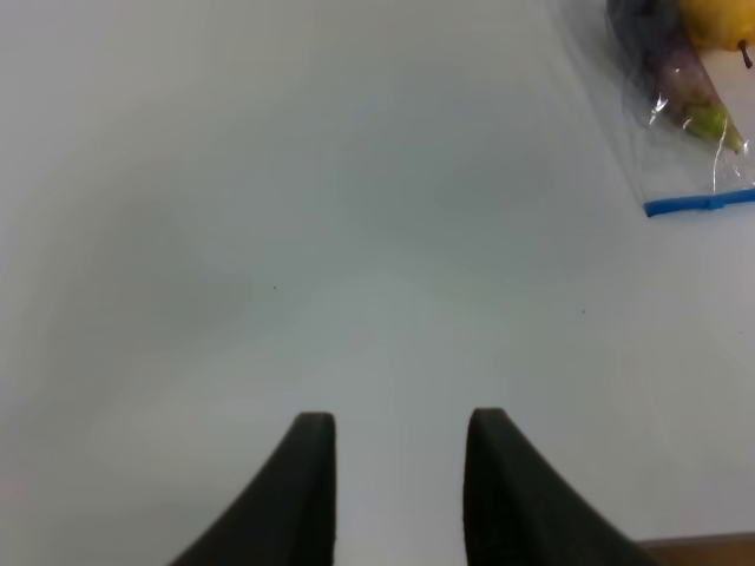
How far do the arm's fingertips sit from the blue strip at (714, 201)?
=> 37.3 centimeters
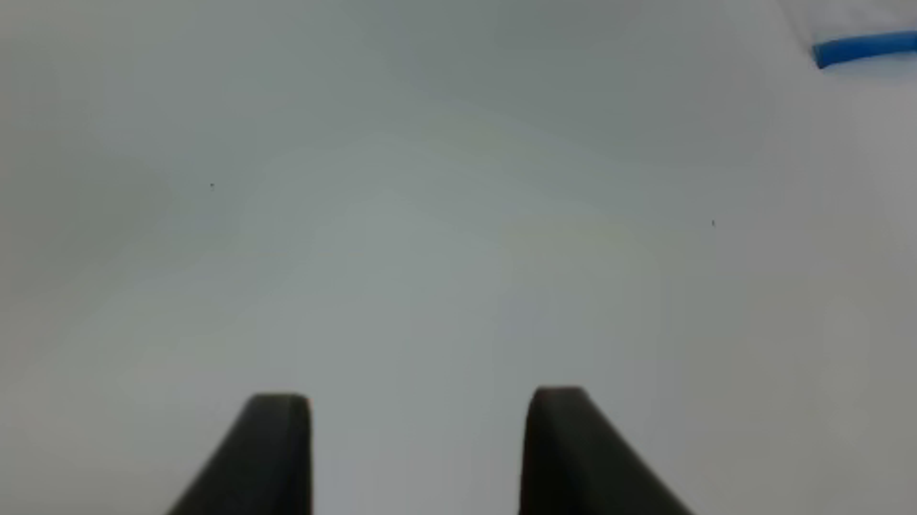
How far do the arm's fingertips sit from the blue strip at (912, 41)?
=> 37.4 centimeters
